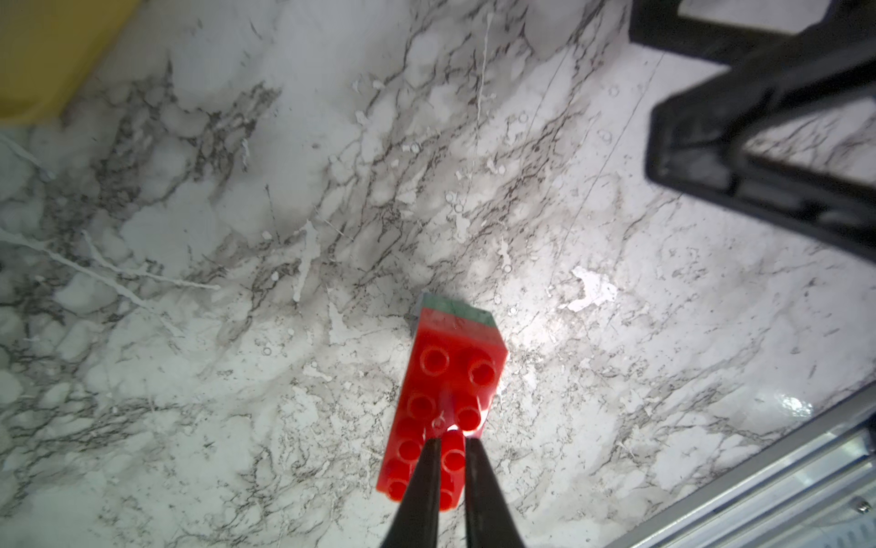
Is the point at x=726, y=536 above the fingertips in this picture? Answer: no
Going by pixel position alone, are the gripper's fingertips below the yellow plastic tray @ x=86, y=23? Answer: yes
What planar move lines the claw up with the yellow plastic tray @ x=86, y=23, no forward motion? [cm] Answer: 17.8 centimeters to the left, then 12.5 centimeters up
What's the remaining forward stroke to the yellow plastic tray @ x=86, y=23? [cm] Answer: 12.6 centimeters
